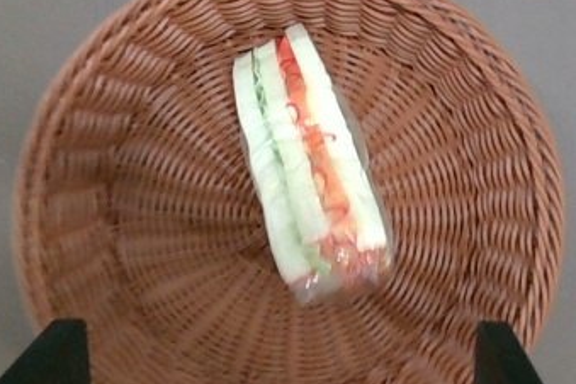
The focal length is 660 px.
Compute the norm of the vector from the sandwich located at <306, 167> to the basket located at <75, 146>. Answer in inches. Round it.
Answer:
6
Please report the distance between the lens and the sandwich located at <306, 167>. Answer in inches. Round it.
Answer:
11
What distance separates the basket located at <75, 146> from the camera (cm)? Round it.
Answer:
36
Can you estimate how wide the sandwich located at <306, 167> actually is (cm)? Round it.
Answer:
5
